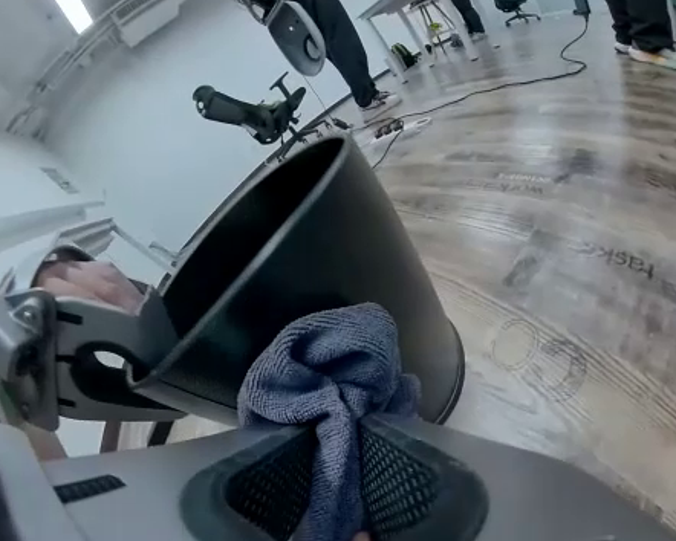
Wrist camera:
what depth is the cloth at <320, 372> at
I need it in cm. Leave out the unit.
10.0
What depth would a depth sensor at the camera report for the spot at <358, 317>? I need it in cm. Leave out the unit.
10.8
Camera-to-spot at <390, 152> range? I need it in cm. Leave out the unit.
78.7
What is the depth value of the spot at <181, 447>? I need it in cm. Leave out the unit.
5.3
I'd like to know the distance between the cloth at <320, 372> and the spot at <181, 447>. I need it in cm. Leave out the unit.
6.4
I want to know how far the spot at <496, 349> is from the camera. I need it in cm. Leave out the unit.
22.2
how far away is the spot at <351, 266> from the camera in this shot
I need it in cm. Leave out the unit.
11.2
